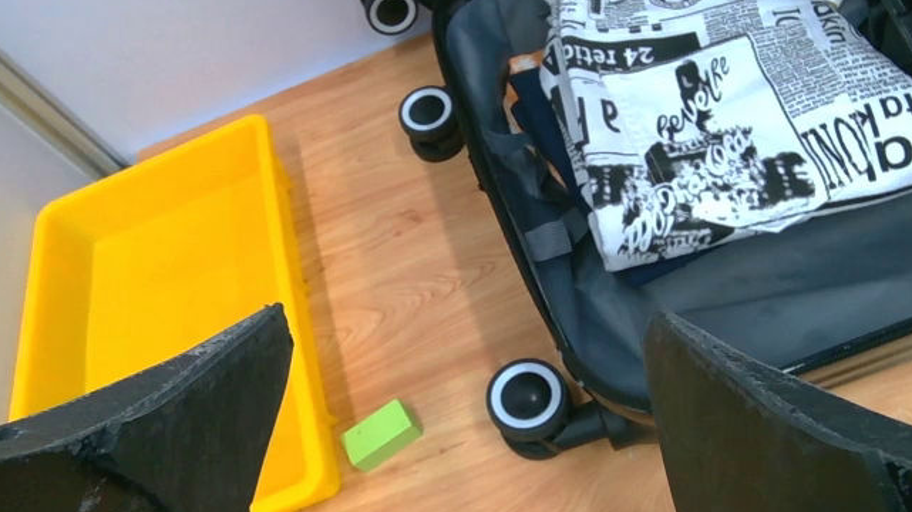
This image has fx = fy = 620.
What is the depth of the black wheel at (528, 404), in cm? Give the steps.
Physical span: about 5.2 cm
Endpoints: (528, 359), (528, 441)
Span in pixels = 441 - 359 = 82 px
Distance = focal length * physical span / span in pixels = 620 * 5.2 / 82 = 39.3 cm
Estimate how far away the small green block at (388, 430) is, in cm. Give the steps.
Physical span: about 5.1 cm
Endpoints: (349, 457), (410, 416)
Span in pixels = sqrt((410 - 349)^2 + (457 - 416)^2) = 73 px
Distance = focal length * physical span / span in pixels = 620 * 5.1 / 73 = 43.3 cm
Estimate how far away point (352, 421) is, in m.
0.467
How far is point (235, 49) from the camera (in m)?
0.648
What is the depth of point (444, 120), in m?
0.537
